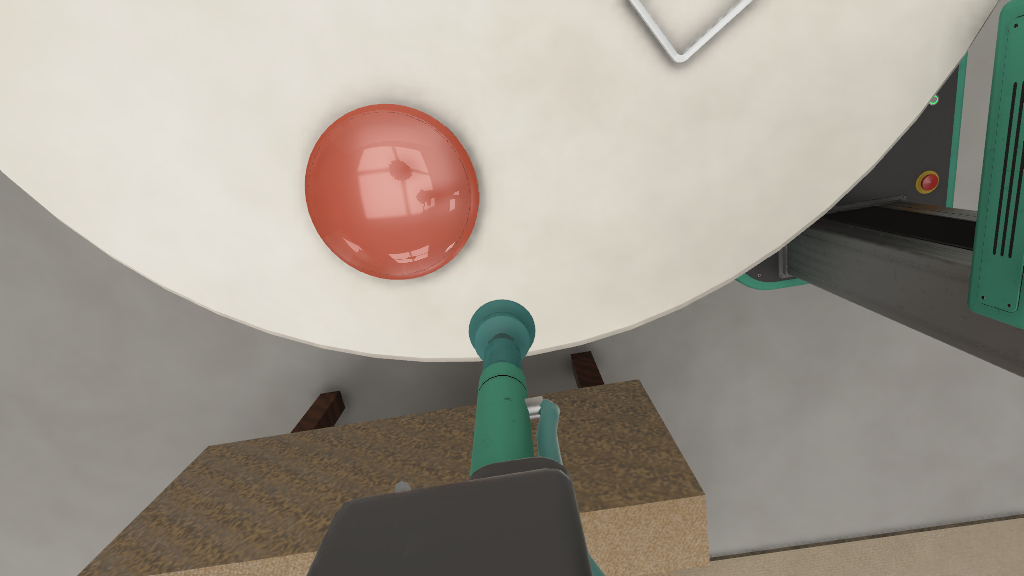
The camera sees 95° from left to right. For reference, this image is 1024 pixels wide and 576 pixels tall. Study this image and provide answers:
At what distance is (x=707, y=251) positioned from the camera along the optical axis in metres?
0.54

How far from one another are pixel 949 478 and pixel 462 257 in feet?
6.19

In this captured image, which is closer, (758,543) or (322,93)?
(322,93)

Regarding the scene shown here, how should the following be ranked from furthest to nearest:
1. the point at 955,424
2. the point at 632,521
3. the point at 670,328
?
1. the point at 955,424
2. the point at 670,328
3. the point at 632,521

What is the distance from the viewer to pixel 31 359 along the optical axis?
53.94 inches

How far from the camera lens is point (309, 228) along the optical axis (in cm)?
52.4

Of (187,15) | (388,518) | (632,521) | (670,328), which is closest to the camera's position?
(388,518)

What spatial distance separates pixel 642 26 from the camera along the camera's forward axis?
1.542 ft

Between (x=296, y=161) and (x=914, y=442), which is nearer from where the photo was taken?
(x=296, y=161)

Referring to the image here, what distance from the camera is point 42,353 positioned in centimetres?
136.5

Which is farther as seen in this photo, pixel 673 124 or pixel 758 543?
pixel 758 543

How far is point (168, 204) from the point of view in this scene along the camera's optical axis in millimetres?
515

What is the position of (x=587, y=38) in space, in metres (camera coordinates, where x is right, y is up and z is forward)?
(0.076, 0.252, 0.473)

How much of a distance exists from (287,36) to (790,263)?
1005 mm

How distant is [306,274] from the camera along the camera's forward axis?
53.9cm

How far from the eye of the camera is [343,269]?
53.8 centimetres

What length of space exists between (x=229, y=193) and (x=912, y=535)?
7.087 ft

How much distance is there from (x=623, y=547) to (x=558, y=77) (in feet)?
2.00

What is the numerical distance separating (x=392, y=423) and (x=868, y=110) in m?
0.89

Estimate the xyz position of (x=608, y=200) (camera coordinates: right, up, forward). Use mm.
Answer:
(107, 97, 518)

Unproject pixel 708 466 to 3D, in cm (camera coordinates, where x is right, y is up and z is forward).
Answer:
(62.8, -57.0, 149.4)

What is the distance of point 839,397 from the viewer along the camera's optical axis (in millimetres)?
1429

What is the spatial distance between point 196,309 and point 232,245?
3.273 feet
